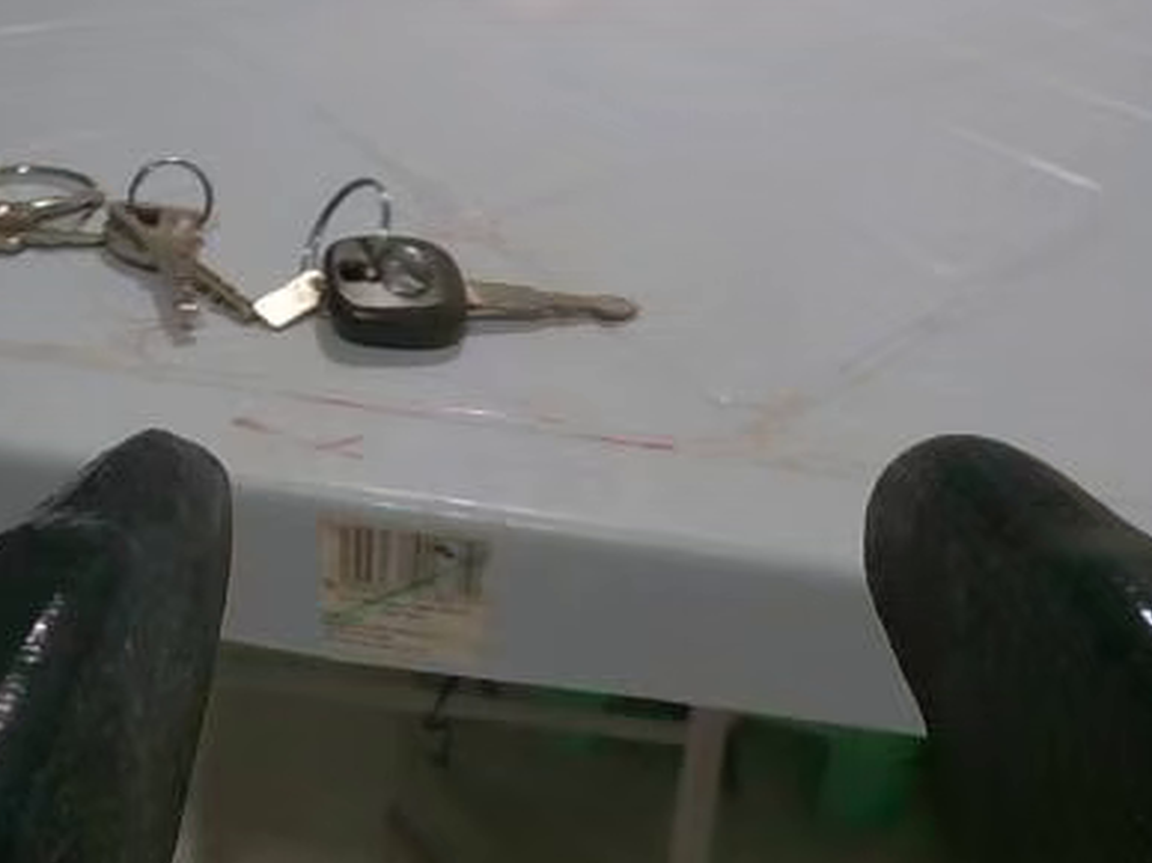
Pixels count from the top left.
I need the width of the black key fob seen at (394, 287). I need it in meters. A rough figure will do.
0.03 meters

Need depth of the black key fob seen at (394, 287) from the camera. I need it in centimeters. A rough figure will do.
28 centimeters

